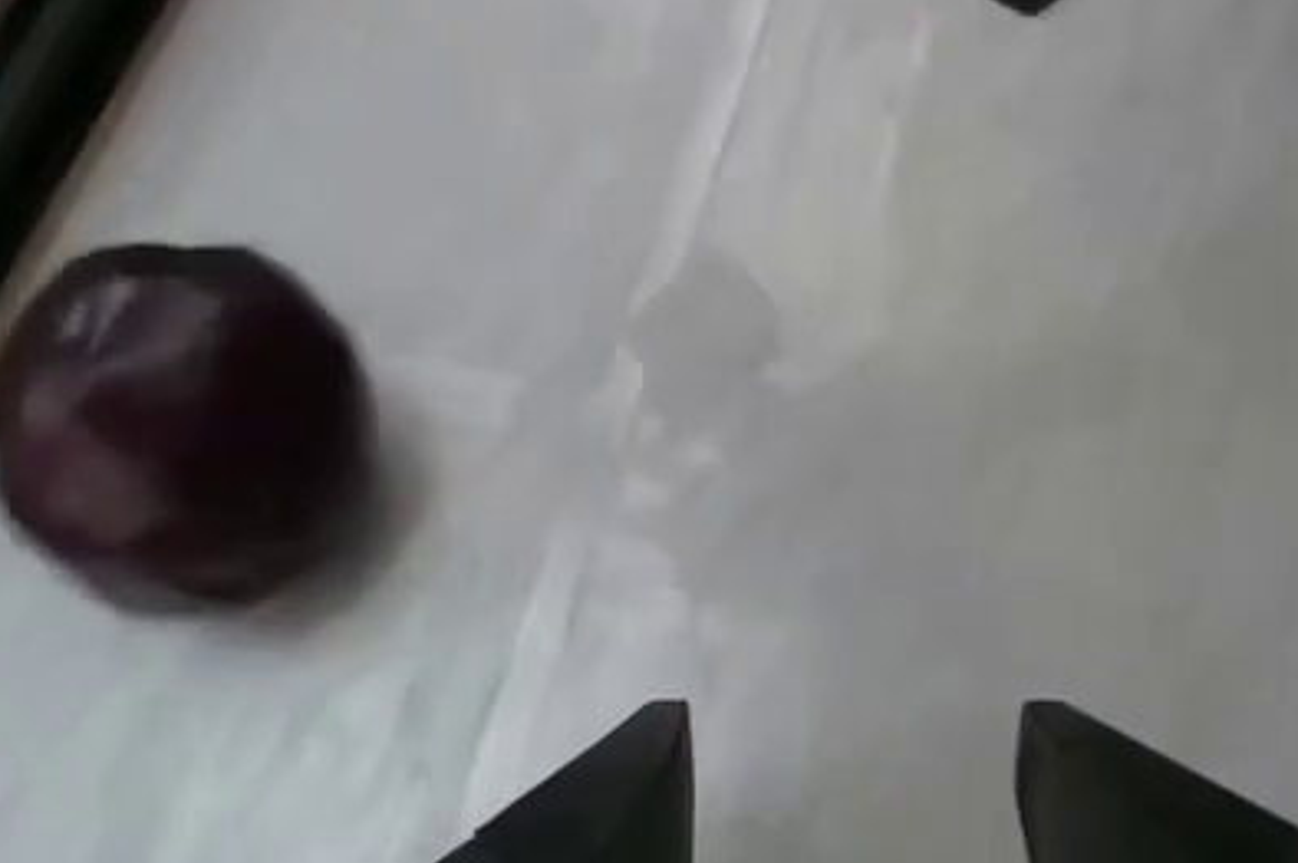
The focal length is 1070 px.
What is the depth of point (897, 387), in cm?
23.3
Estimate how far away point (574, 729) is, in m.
0.210
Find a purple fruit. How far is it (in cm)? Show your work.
Pixel: (179, 413)
Opposite edges: (179, 248), (179, 607)
Size in pixels = 607 - 248 = 359 px
Actual size ≈ 6.1 cm
Depth = focal length × actual size / size in pixels = 1070 × 6.1 / 359 = 18.2 cm
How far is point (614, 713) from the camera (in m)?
0.211
